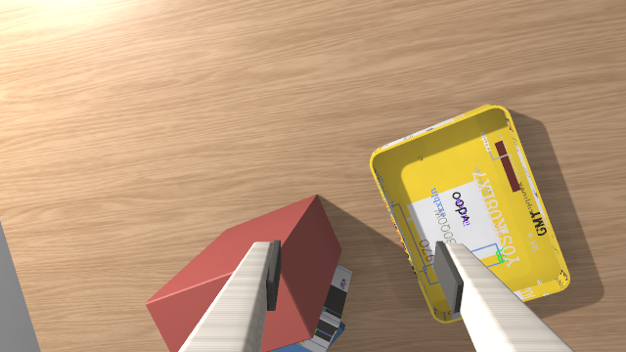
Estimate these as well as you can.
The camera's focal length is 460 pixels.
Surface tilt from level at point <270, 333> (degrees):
0 degrees
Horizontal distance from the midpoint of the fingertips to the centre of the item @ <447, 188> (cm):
8.7 cm
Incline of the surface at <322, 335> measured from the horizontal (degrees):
0 degrees
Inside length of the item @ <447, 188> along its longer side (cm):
14.1 cm
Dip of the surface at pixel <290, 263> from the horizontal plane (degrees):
90 degrees
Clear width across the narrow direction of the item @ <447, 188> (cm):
9.9 cm
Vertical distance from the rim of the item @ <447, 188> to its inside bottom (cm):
1.5 cm
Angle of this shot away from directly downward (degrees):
17 degrees
